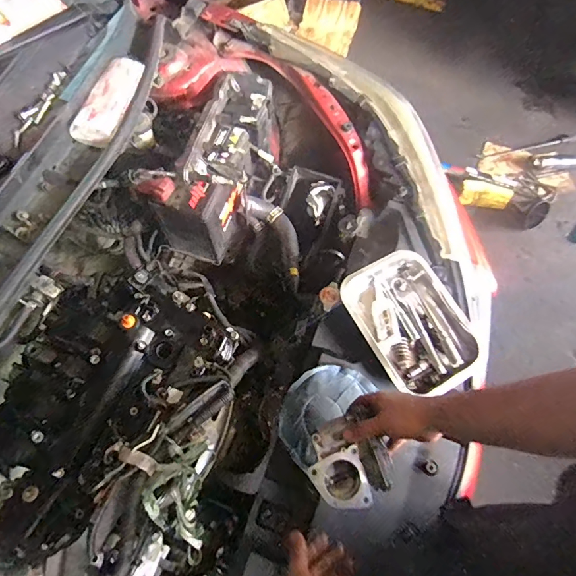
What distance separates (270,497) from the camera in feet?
2.216

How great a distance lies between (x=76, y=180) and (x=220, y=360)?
406 mm

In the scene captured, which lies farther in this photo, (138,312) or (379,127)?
(379,127)

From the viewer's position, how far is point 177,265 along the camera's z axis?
1105mm

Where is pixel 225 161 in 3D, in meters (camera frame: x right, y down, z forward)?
(-0.129, -0.258, 0.842)

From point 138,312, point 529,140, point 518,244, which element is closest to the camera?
point 138,312

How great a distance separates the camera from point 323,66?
93.1 cm

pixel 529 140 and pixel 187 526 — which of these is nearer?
pixel 187 526

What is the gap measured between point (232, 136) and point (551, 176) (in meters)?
1.871

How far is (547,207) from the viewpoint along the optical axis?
1973mm

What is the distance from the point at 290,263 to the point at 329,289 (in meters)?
0.143

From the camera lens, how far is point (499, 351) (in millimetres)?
1801

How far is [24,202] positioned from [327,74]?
26.41 inches

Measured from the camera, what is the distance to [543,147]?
2141 millimetres

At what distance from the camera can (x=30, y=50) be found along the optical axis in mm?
725

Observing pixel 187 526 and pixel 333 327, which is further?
pixel 333 327

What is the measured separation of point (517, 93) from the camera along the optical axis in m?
2.345

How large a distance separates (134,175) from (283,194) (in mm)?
377

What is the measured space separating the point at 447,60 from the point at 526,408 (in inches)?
101.73

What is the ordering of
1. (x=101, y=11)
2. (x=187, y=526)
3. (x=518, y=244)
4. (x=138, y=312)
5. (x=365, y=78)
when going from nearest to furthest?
1. (x=187, y=526)
2. (x=138, y=312)
3. (x=101, y=11)
4. (x=365, y=78)
5. (x=518, y=244)

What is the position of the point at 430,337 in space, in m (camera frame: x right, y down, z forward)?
(0.261, 0.090, 0.755)

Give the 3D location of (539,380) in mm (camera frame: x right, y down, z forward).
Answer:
(280, 103, 459)

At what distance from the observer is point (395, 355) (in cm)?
75.7
